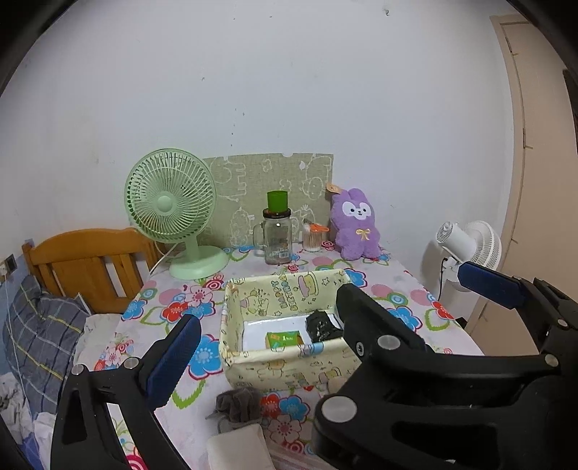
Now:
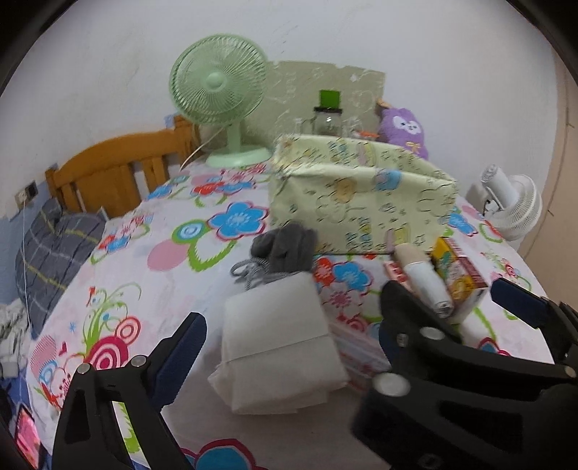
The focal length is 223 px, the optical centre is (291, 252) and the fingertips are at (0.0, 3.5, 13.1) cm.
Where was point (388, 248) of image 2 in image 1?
[323, 381]
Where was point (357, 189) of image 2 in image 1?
[286, 361]
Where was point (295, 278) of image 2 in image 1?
[247, 429]
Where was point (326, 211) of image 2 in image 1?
[265, 376]
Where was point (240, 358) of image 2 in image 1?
out of view
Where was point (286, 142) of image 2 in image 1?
[232, 289]
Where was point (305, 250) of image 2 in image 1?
[253, 407]
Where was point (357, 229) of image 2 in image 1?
[293, 378]
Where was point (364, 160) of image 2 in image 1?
[306, 290]
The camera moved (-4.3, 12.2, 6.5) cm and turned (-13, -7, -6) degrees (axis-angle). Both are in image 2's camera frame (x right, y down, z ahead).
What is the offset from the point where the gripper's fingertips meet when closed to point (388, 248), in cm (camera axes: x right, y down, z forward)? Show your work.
Match in image 1: (323, 381)
Lens distortion: too large to triangulate
Depth by eye ≈ 22.6 cm
Right of the camera ≈ 10.6 cm
Down from the camera ≈ -0.5 cm
Offset = (right, down, depth) - fingertips = (10.6, -0.5, 22.6) - (0.0, 3.5, 13.1) = (10.6, -4.0, 9.5) cm
If I closed now, would that point be between the fingertips? no
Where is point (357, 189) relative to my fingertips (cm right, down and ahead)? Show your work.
Match in image 1: (286, 361)
Lens distortion: too large to triangulate
Depth by eye ≈ 18.2 cm
Right of the camera ≈ 5.7 cm
Down from the camera ≈ -5.4 cm
Offset = (right, down, depth) - fingertips = (5.7, -5.4, 18.2) - (0.0, 3.5, 13.1) = (5.7, -8.9, 5.1) cm
If I closed now, would that point be between the fingertips? no
